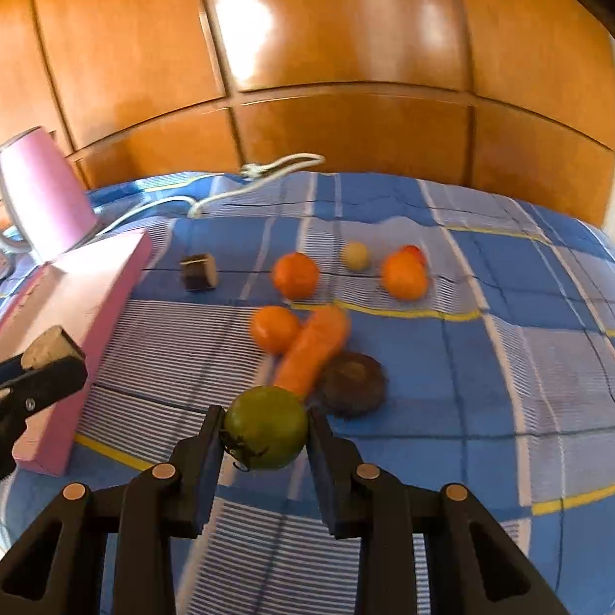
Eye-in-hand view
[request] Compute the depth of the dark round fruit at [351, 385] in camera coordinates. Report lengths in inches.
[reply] 6.5
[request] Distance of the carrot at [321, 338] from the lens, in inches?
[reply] 7.4
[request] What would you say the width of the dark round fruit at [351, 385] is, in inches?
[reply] 1.6
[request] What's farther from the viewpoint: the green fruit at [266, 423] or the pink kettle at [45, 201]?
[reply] pink kettle
